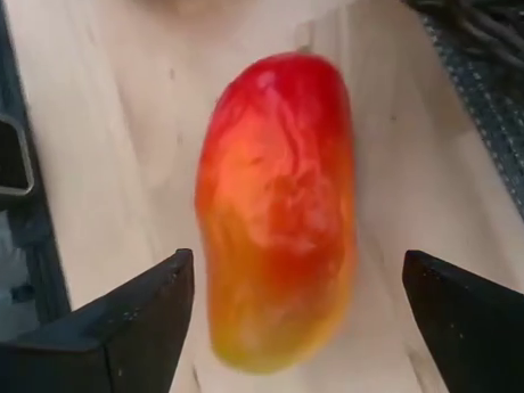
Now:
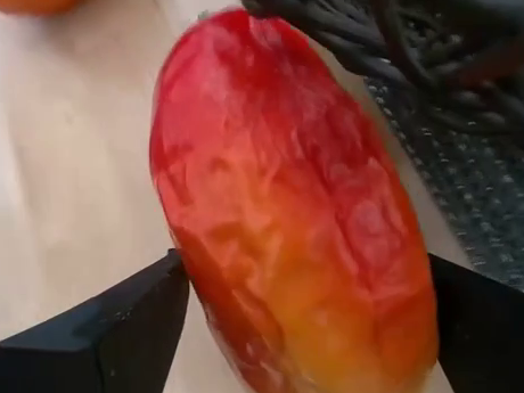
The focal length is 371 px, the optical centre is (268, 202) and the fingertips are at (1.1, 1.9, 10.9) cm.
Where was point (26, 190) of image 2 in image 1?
[134, 140]
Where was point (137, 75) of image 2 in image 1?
[232, 38]
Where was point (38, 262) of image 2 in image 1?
[142, 202]
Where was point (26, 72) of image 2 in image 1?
[129, 28]
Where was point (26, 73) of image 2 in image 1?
[130, 29]
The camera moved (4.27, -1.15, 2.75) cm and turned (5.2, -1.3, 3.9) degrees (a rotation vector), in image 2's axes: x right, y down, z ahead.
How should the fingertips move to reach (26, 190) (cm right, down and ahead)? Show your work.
In image 1: (134, 140)
Lens distortion: small
Without the rotation = (134, 140) rotated by (-5.2, 1.3, -3.9) degrees = (142, 183)
Shift in x = 142 - 26 = 116 px
Pixels from centre = 142 - 268 = -126 px
Depth = (focal length · move right - pixels from centre · move ahead) / shift = (371 · 4.27 - (-126) · 2.75) / 116 = (1584.17 - (-346.5)) / 116 = 1930.67 / 116 = 16.6 cm
Right of the camera = (x - centre x) · depth / focal length = (26 - 268) · 16.6 / 371 = -10.8 cm
Down from the camera = (y - centre y) · depth / focal length = (190 - 202) · 16.6 / 371 = -0.5 cm
Offset = (right, down, depth) - fingertips = (-10.8, -0.5, 16.6) - (1.1, 1.9, 10.9) = (-11.9, -2.4, 5.7) cm
Between the fingers? no
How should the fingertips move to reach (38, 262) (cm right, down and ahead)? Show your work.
In image 1: (142, 202)
Lens distortion: small
Without the rotation = (142, 202) rotated by (-5.2, 1.3, -3.9) degrees = (152, 244)
Shift in x = 152 - 38 = 114 px
Pixels from centre = 152 - 268 = -116 px
Depth = (focal length · move right - pixels from centre · move ahead) / shift = (371 · 4.27 - (-116) · 2.75) / 114 = (1584.17 - (-319)) / 114 = 1903.17 / 114 = 16.7 cm
Right of the camera ≈ -10.5 cm
Down from the camera ≈ 2.8 cm
Offset = (right, down, depth) - fingertips = (-10.5, 2.8, 16.7) - (1.1, 1.9, 10.9) = (-11.6, 0.9, 5.8) cm
Between the fingers? no
